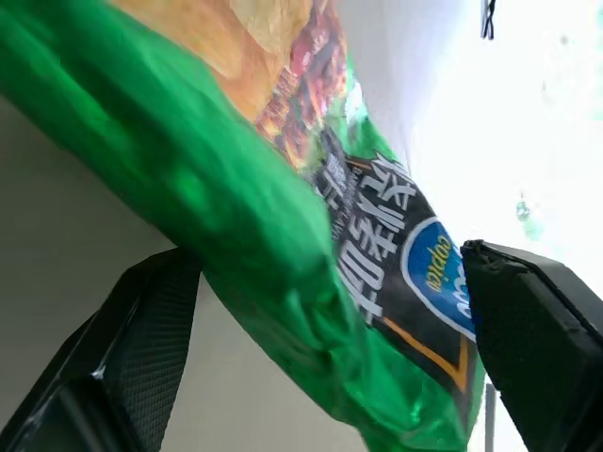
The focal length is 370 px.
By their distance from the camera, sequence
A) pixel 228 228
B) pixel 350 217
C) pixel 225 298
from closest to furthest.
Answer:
pixel 228 228 → pixel 225 298 → pixel 350 217

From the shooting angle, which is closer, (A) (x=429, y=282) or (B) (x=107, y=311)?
(B) (x=107, y=311)

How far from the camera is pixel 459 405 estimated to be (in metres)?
0.09

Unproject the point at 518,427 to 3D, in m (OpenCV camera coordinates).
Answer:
(0.047, 0.042, 0.077)

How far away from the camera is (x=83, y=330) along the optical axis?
6.2 centimetres

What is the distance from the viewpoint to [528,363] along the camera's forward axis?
70mm

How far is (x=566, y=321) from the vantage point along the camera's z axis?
62 mm

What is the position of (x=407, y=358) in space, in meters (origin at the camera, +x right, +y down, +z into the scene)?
(0.026, 0.031, 0.087)

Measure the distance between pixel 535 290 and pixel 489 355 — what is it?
0.092 feet

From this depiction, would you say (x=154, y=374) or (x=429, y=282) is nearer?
(x=154, y=374)

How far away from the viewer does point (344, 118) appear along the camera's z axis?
0.14 metres

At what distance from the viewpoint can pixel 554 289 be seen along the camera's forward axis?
6.8cm

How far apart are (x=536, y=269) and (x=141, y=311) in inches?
2.98

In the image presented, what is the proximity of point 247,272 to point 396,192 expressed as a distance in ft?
0.27

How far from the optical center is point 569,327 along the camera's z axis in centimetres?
6.1

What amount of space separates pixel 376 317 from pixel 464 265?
1.17 inches

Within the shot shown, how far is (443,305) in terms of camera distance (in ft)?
0.34

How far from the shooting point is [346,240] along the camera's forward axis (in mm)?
117

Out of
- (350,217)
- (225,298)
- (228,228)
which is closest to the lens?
(228,228)

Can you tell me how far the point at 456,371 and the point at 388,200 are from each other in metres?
0.06

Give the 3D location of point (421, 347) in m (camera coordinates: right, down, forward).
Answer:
(0.031, 0.030, 0.091)

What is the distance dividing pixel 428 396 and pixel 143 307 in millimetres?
65
